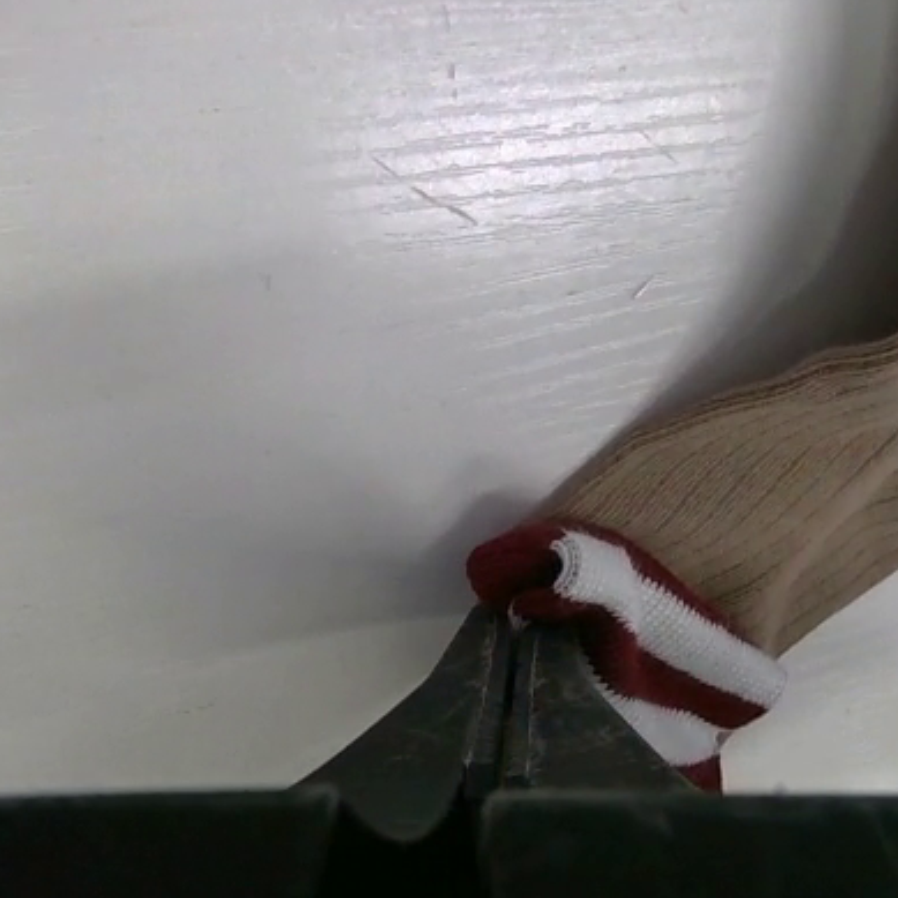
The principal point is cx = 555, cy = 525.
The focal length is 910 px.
> Taking the point where the gripper's fingers meet when closed as the origin, give the x, y, z location of the tan sock in cm along the camera axes, x right, y down, z forward.
(4.7, -2.2, 0.7)
> Determine the vector, in cm, from the camera's origin to the red-and-white striped cuff, with components along x right, y down, z forward.
(2.0, 2.4, 15.8)
